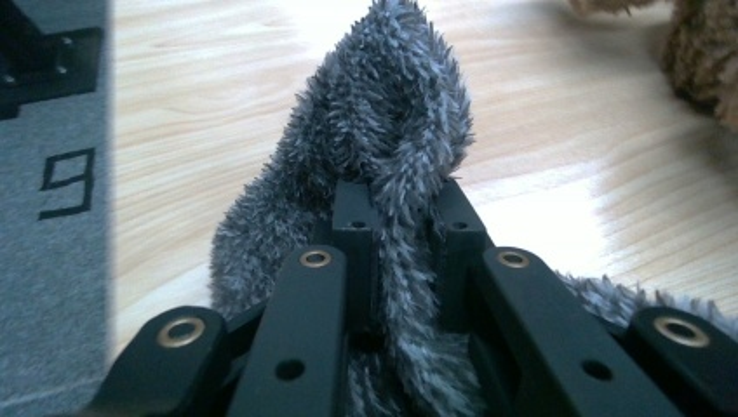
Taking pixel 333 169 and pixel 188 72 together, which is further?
pixel 188 72

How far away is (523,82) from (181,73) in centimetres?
21.7

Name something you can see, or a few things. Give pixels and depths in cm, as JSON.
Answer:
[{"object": "cloth", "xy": [401, 105], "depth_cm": 10.1}]

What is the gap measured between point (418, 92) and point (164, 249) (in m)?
0.148

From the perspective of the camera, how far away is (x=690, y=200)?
195mm

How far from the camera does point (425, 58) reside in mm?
97

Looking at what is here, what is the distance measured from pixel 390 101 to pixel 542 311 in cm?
6.5

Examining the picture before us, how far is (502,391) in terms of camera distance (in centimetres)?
6.4

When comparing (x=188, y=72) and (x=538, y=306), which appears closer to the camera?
(x=538, y=306)

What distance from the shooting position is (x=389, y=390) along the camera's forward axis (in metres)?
0.081

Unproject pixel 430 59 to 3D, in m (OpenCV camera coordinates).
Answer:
(0.016, -0.039, 0.097)

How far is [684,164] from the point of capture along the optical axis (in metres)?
0.206

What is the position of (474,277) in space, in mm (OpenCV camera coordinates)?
(22, 15, 80)

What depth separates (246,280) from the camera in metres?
0.118

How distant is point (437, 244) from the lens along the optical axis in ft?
0.283

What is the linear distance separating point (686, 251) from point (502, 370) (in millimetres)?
172

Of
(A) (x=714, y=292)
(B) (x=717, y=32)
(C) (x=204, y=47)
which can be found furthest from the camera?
(C) (x=204, y=47)

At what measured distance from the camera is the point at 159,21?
0.266 m
